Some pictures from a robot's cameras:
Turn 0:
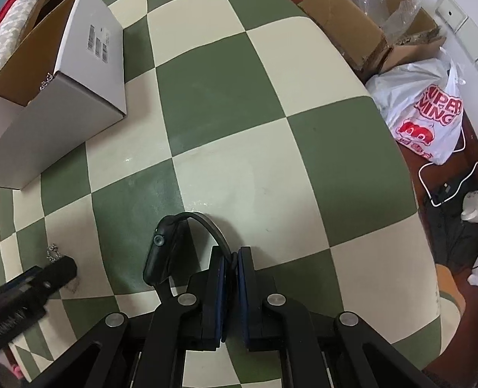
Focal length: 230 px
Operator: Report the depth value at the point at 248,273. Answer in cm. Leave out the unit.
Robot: 8.8
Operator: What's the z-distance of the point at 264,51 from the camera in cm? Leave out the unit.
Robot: 13.8
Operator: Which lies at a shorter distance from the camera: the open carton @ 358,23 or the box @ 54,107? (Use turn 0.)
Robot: box
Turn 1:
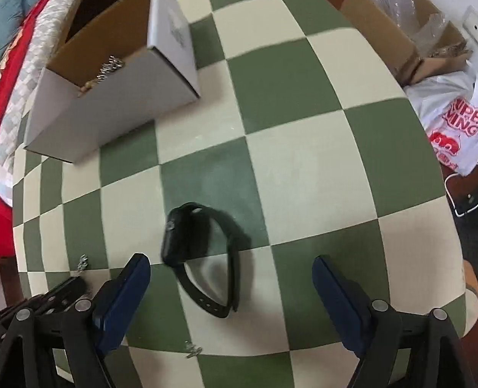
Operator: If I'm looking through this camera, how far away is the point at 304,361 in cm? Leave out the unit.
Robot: 13.1
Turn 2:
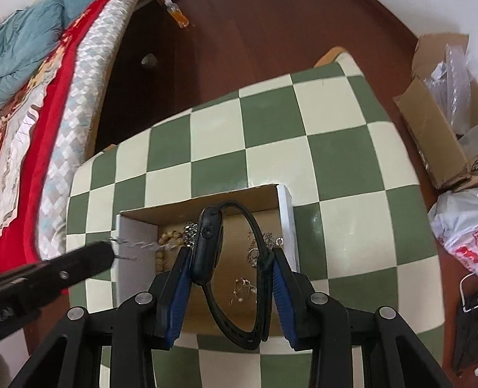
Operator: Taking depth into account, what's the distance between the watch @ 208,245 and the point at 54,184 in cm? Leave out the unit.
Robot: 51.3
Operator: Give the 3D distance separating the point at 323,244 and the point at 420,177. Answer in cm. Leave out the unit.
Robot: 59.2
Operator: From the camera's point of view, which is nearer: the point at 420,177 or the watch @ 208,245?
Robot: watch @ 208,245
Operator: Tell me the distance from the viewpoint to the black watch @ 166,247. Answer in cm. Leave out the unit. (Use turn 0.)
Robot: 11.3
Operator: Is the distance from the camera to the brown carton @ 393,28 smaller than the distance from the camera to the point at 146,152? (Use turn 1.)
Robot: No.
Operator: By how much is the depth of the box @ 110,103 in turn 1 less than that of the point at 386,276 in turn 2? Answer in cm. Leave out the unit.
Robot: 3.7
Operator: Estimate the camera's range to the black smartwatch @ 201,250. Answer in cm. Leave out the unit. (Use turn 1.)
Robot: 16.4
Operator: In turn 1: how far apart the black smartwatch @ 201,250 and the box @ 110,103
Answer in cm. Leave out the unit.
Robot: 13.3
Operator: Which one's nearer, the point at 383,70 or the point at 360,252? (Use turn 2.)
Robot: point at 360,252
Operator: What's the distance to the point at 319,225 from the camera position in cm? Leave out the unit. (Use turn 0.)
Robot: 12.3
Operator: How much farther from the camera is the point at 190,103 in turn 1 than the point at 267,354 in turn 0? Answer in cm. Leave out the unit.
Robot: 6.5
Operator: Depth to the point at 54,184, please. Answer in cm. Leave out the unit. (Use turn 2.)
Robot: 41.5
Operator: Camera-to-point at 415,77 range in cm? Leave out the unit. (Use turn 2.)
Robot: 46.5
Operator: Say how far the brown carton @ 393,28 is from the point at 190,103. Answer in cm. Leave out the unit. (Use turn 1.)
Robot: 56.1
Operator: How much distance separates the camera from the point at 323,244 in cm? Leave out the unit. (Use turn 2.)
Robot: 22.1
